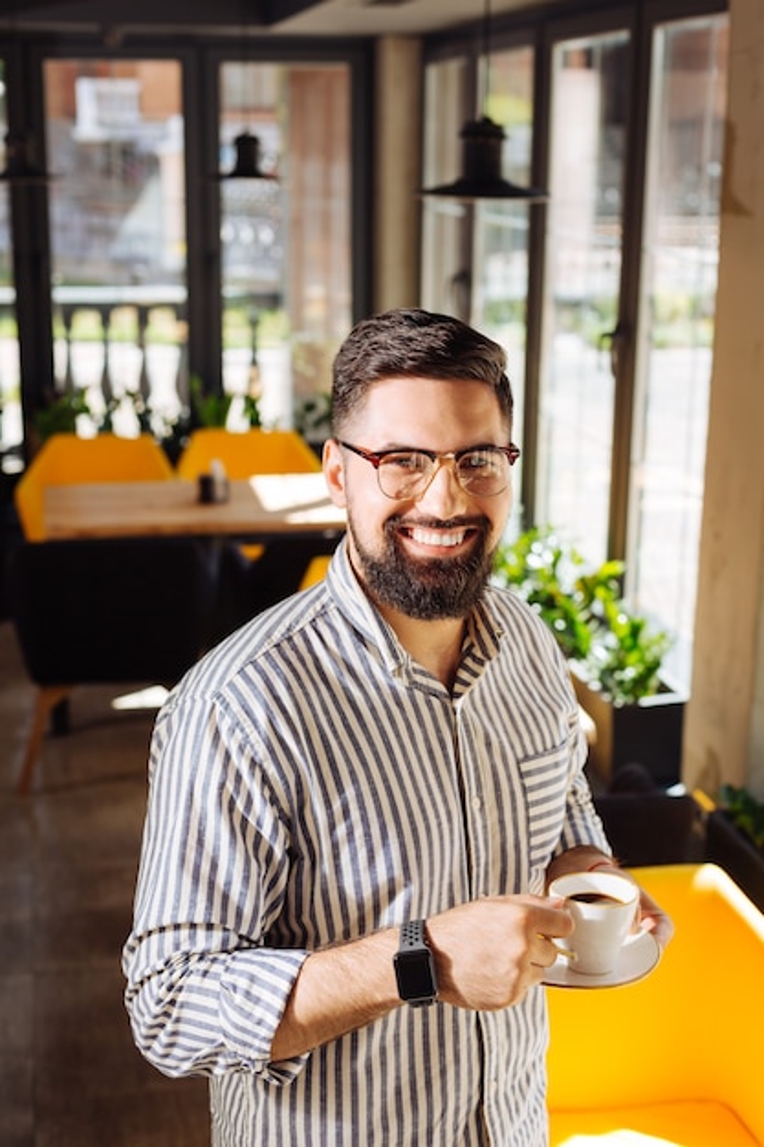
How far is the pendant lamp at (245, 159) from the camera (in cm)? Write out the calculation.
Opposite edges: (219, 177), (278, 177)
Actual span ~ 25.8 cm
Apparent span = 278 - 219 = 59 px
Focal length ~ 1510 px
Depth = focal length * actual span / apparent span = 1510 * 25.8 / 59 = 660.3 cm
